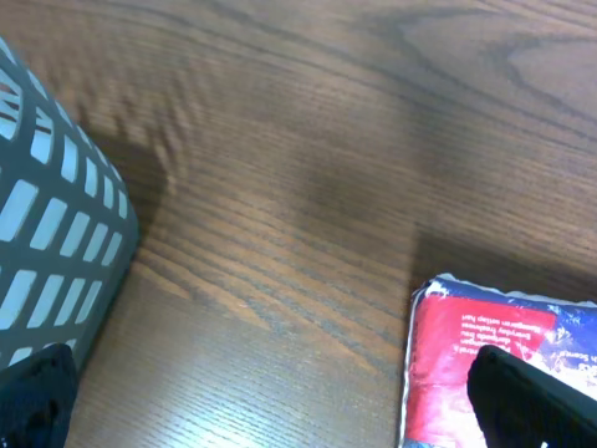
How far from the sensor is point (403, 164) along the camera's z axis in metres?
0.30

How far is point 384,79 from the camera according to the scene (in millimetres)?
319

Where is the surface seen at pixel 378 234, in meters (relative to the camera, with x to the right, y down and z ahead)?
(0.056, 0.007, 0.288)

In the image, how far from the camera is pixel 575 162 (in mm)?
295

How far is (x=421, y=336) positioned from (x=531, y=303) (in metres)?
0.06

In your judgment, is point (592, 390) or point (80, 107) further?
point (80, 107)

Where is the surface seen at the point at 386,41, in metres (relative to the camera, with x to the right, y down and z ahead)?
(0.070, -0.146, 0.328)

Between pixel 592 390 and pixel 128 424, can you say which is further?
pixel 128 424

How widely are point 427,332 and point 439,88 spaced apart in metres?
0.19

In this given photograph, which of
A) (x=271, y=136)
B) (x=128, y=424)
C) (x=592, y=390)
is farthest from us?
(x=271, y=136)

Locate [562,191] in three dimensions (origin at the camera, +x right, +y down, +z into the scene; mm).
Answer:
(183, -23, 291)

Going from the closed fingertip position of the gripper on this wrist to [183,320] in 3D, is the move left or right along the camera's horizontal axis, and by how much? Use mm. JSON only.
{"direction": "left", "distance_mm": 74}

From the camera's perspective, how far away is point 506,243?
0.28 m

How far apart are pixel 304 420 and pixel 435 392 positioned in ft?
0.30

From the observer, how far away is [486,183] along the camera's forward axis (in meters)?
0.29

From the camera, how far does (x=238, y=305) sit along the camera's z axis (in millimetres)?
280

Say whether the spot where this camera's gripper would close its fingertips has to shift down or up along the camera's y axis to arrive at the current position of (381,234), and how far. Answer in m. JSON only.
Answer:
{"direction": "up", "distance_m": 0.027}

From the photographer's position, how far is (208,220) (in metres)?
0.30

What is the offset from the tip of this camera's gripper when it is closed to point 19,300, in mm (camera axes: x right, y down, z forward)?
(-114, -1, 71)

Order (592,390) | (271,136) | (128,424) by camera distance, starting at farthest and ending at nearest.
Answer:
(271,136) → (128,424) → (592,390)

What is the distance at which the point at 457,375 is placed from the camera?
0.697 feet

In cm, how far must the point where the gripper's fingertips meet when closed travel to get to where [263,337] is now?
18.5

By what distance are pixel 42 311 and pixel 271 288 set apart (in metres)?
0.14

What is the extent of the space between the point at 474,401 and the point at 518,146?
25.4 cm

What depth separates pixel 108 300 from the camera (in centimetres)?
27.1

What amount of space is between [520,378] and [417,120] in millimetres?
258

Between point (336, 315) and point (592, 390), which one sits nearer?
point (592, 390)
